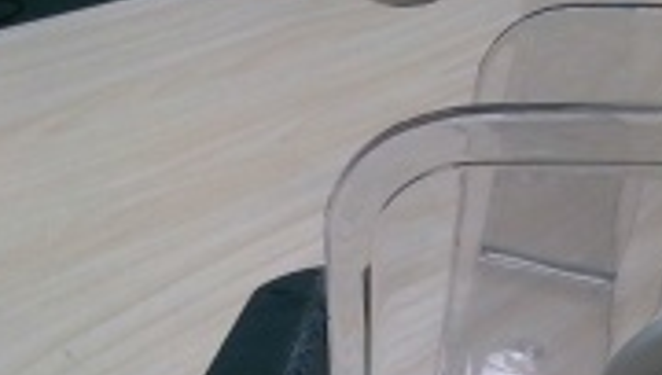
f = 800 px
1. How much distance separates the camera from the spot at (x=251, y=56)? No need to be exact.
Approximately 0.42 m
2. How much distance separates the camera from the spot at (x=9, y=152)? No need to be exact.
Approximately 0.35 m
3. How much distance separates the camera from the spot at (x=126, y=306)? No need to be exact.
Approximately 0.27 m
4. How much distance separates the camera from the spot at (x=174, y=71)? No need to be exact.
Approximately 0.41 m
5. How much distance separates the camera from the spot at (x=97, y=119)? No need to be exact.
Approximately 0.37 m
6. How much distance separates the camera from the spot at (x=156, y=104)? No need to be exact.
Approximately 0.38 m
